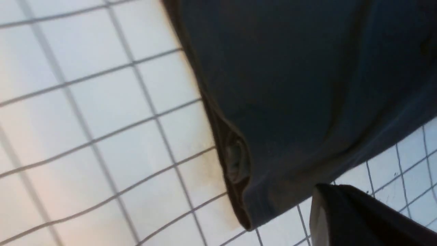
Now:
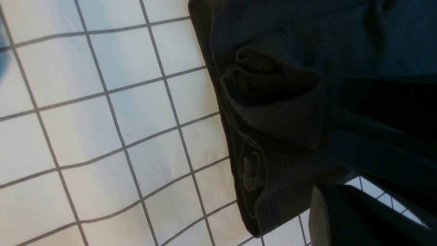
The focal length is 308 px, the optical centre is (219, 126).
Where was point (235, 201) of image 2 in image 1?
[225, 193]
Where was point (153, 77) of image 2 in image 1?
[121, 62]
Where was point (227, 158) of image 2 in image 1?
[213, 147]
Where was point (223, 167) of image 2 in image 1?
[209, 158]
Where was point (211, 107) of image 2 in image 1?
[191, 93]
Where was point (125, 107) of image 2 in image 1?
[90, 98]
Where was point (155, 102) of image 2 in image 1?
[126, 90]
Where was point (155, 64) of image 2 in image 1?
[122, 48]
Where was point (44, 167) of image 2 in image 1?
[5, 166]
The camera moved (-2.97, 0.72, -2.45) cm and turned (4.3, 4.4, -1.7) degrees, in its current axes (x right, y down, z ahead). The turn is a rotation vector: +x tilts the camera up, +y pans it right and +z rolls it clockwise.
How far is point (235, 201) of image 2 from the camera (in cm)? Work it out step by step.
Same point in image 1: (225, 193)
Lens distortion: small
Without the rotation = (225, 193) rotated by (-4.3, -4.4, 1.7) degrees = (199, 218)
Parallax in x = 199 − 235 = -36 px
Pixels from centre = 199 − 219 = -20 px
Depth = (focal length × move right − pixels from centre × move ahead) ÷ parallax = (308 × (-2.97) − (-20) × (-2.45)) ÷ (-36) = (-914.76 − 49) ÷ (-36) = -963.76 ÷ (-36) = 26.8 cm
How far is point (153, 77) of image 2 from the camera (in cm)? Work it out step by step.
Same point in image 1: (121, 62)
Lens distortion: small
Without the rotation = (121, 62) rotated by (-4.3, -4.4, 1.7) degrees = (97, 81)
Parallax in x = 97 − 153 = -56 px
Pixels from centre = 97 − 219 = -122 px
Depth = (focal length × move right − pixels from centre × move ahead) ÷ parallax = (308 × (-2.97) − (-122) × (-2.45)) ÷ (-56) = (-914.76 − 298.9) ÷ (-56) = -1213.66 ÷ (-56) = 21.7 cm
